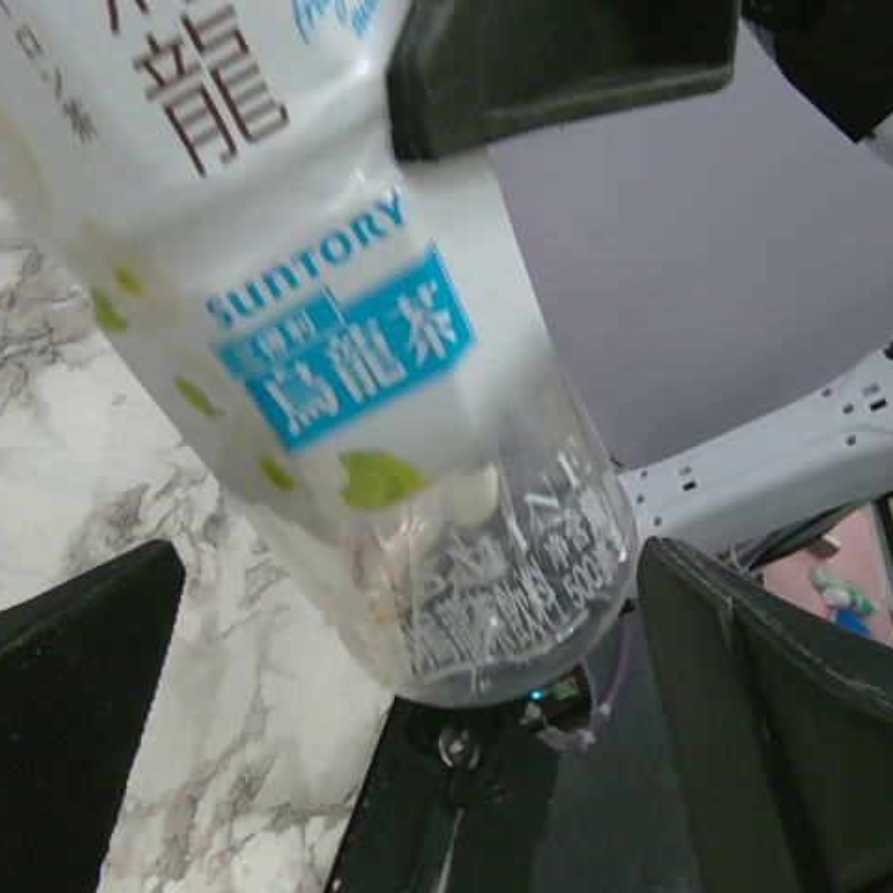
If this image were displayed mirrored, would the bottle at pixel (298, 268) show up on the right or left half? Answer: right
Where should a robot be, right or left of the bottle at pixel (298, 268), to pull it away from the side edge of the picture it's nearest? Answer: right
